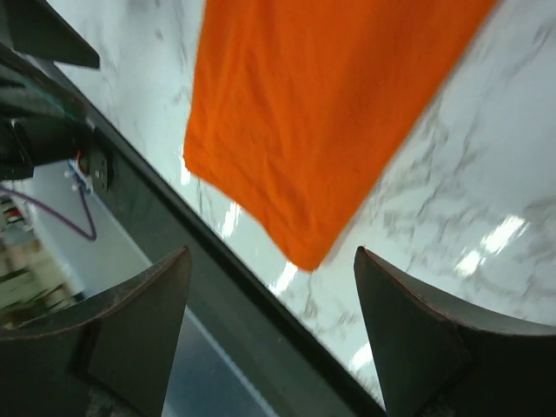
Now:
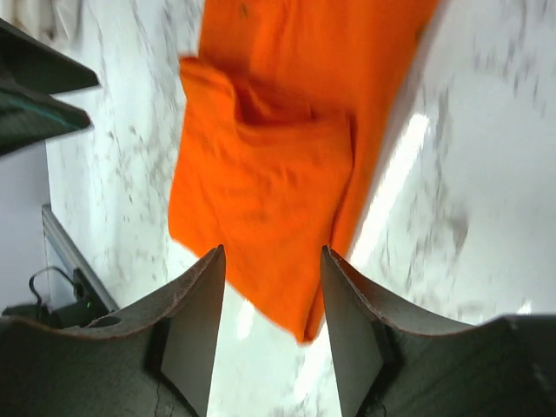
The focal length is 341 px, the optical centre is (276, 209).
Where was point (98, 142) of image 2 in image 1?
out of view
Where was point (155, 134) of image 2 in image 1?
out of view
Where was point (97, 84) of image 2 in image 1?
out of view
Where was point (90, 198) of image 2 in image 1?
out of view
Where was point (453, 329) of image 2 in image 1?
on the gripper
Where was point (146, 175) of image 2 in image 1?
out of view
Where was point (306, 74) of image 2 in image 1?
out of view
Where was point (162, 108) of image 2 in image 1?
out of view
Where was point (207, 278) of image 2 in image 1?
on the gripper
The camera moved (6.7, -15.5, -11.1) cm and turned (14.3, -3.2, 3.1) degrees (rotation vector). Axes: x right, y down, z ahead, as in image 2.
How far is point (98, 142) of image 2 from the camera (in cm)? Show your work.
Match in image 1: out of view, so can't triangulate
Depth ≈ 47.1 cm
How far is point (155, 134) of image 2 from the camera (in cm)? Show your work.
Match in image 1: out of view, so can't triangulate
Depth ≈ 36.1 cm
